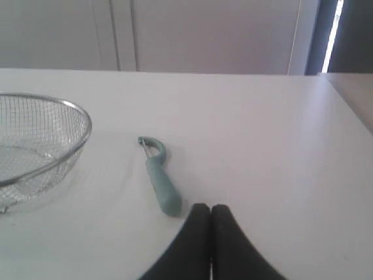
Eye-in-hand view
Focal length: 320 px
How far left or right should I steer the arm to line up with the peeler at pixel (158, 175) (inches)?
Just about 2.2 in to the left.

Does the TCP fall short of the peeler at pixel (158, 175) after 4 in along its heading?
Yes

